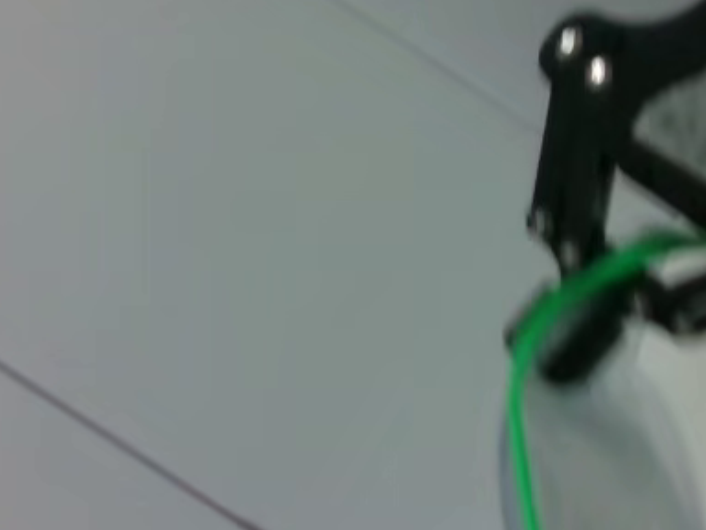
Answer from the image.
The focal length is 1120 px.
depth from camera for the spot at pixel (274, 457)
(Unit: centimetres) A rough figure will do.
About 52 cm.

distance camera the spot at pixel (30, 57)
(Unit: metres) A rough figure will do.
About 0.57 m.

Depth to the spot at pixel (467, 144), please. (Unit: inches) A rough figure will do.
About 26 in.

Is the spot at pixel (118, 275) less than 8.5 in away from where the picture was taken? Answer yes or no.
No.

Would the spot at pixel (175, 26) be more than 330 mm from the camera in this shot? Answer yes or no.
Yes.

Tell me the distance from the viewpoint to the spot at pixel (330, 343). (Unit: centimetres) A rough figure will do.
About 56 cm.

